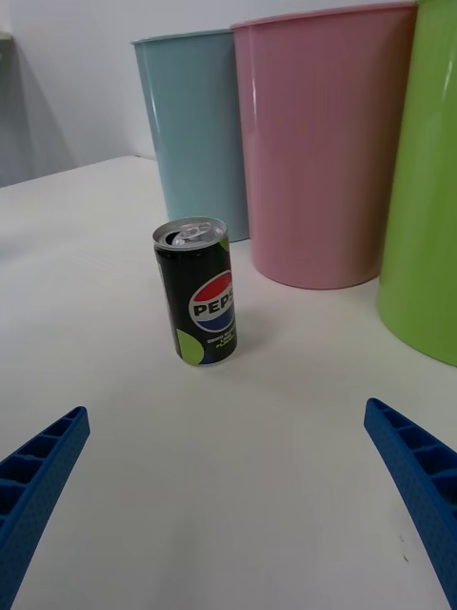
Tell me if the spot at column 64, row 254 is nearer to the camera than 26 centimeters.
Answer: No.
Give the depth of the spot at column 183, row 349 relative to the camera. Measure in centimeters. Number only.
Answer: 28.8
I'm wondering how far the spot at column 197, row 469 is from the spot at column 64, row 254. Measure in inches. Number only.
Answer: 14.6
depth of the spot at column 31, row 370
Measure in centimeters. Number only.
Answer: 30.7
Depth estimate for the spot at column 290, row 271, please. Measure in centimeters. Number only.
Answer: 36.7
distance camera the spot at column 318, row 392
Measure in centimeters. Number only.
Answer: 26.3
